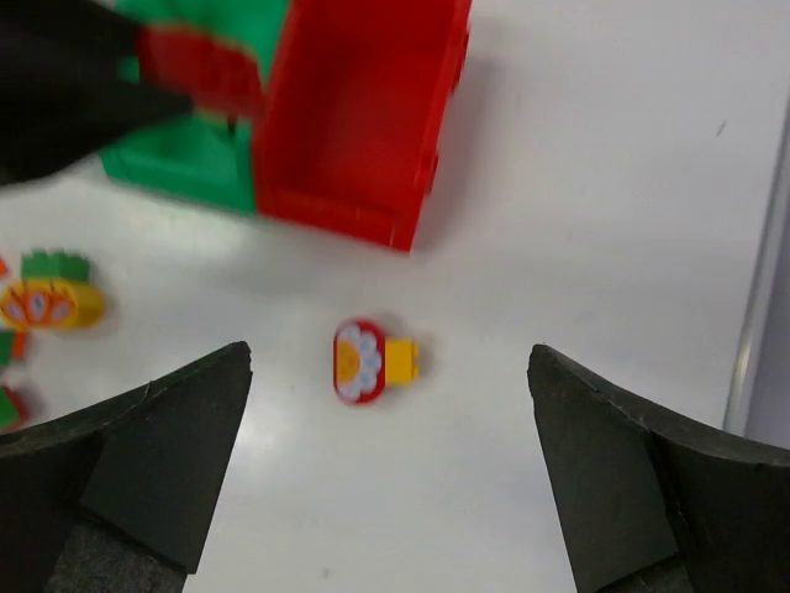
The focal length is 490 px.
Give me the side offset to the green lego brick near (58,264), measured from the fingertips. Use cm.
left by 26.8 centimeters
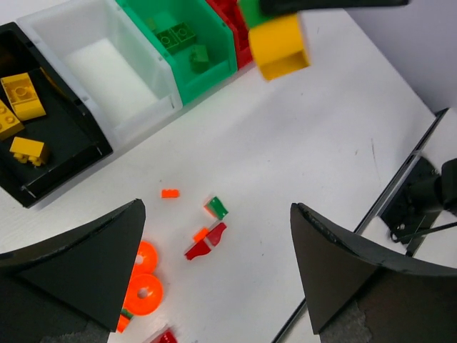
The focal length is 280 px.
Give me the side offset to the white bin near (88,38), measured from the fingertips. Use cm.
left by 20.8 centimeters
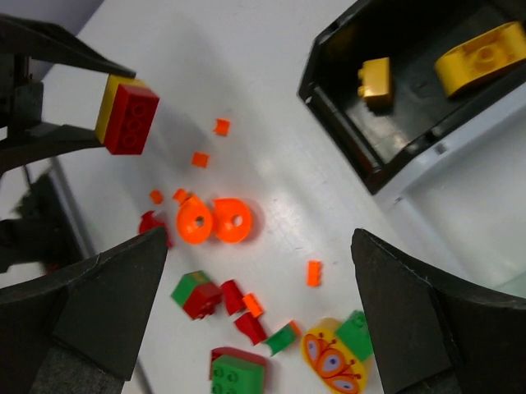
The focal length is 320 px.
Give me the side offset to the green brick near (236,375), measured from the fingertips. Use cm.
left by 2.6 centimeters
